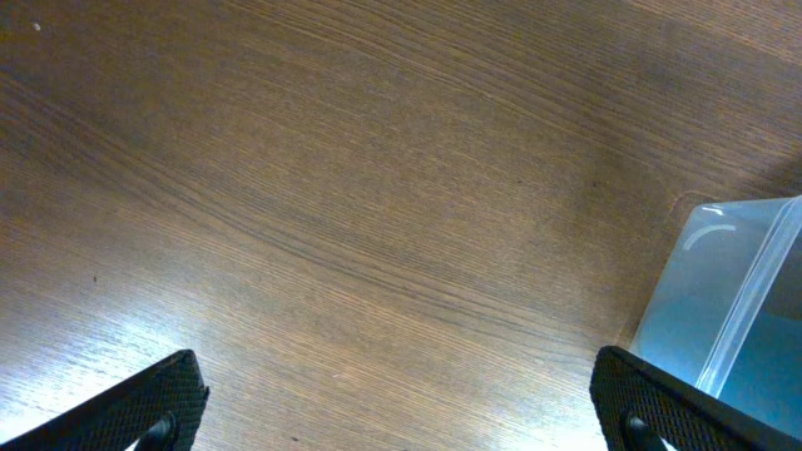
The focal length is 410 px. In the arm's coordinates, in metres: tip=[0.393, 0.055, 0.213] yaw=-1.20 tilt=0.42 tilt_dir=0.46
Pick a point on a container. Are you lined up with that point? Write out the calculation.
Container: pixel (719, 331)
Where the gripper would land: (411, 257)
Error right in the picture: about 0.162 m
Error up in the picture: about -0.024 m
Picture right, in the arm's axes = (cos(yaw), sin(yaw)) = (cos(-1.20), sin(-1.20)) = (0.362, -0.932)
Picture up, in the arm's axes = (-sin(yaw), cos(yaw)) = (0.932, 0.362)
Move = error right * picture right + error up * picture up = 0.162 * (0.362, -0.932) + (-0.024) * (0.932, 0.362) = (0.036, -0.160) m
Target = tip + move = (0.393, 0.055) + (0.036, -0.160) = (0.429, -0.105) m
Length of the move = sqrt(0.036^2 + (-0.160)^2) = 0.164 m
Lined up (within 0.02 m)? 0.164 >= 0.02, so no
